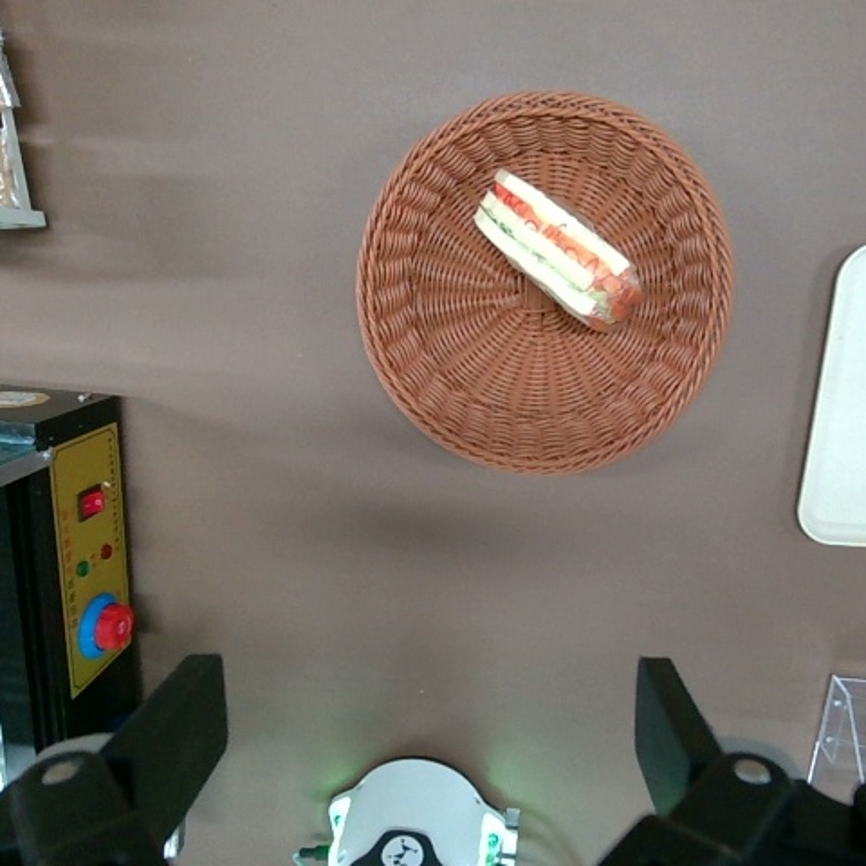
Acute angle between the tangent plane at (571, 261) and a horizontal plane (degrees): 40 degrees
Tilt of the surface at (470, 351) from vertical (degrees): 87 degrees
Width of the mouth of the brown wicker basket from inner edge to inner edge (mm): 276 mm
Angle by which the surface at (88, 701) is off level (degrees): 88 degrees
